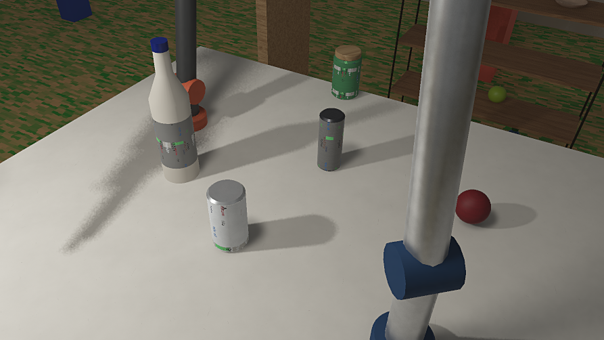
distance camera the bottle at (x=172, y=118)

Looks like 35.8 inches.

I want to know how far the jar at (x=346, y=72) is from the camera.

I'd estimate 48.4 inches.

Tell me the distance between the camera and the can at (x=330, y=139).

Looks like 39.0 inches.

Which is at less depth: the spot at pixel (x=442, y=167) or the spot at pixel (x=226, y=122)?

The spot at pixel (x=442, y=167) is closer to the camera.

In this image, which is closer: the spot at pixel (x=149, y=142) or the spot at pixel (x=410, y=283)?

That would be the spot at pixel (x=410, y=283).

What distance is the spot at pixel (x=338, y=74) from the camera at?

Somewhere near 49.0 inches.

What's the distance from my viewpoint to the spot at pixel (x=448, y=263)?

The spot at pixel (x=448, y=263) sits about 22.5 inches away.

